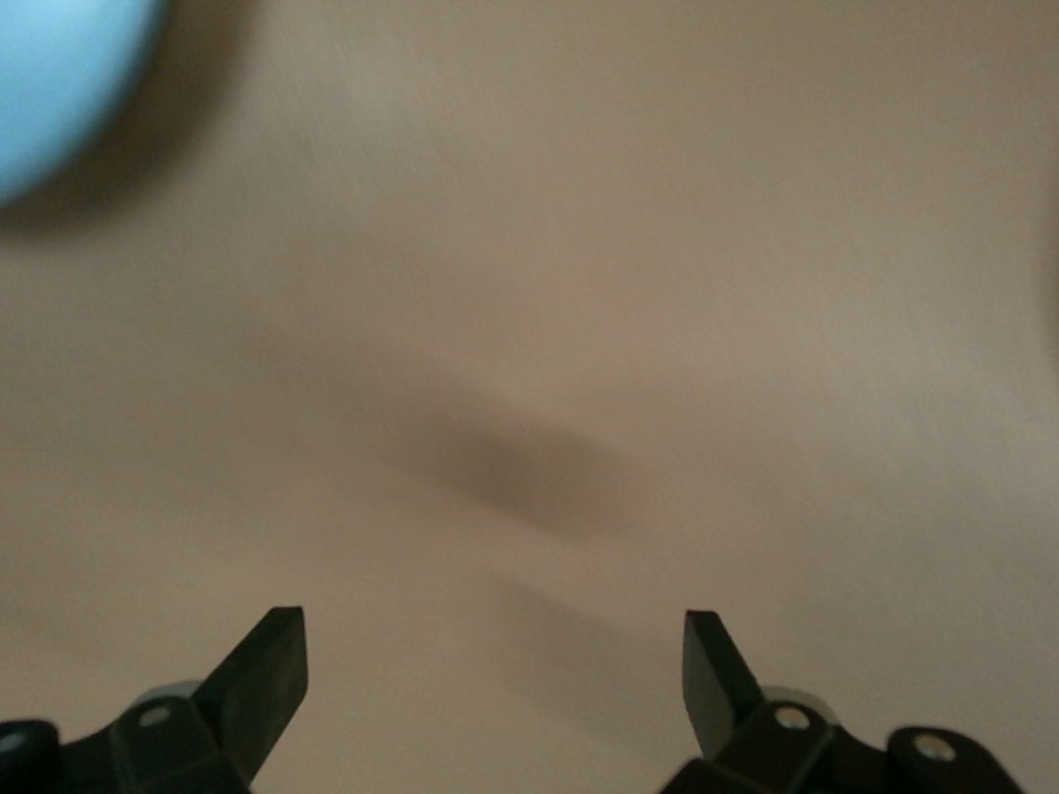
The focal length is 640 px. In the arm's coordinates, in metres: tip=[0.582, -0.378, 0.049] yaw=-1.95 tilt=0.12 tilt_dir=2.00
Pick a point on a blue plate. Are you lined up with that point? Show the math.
Blue plate: pixel (71, 53)
Spot straight below the gripper: (518, 556)
Gap right in the picture ~ -0.131 m
Gap up in the picture ~ 0.164 m
Picture right, in the arm's axes = (cos(yaw), sin(yaw)) = (cos(-1.95), sin(-1.95)) = (-0.370, -0.929)
Picture up, in the arm's axes = (-sin(yaw), cos(yaw)) = (0.929, -0.370)
Move = gap right * picture right + gap up * picture up = -0.131 * (-0.370, -0.929) + 0.164 * (0.929, -0.370) = (0.201, 0.061) m
Target = tip + move = (0.582, -0.378) + (0.201, 0.061) = (0.783, -0.317) m
Distance to move = sqrt(0.201**2 + 0.061**2) = 0.210 m
Lined up (within 0.02 m)? 0.210 >= 0.02, so no
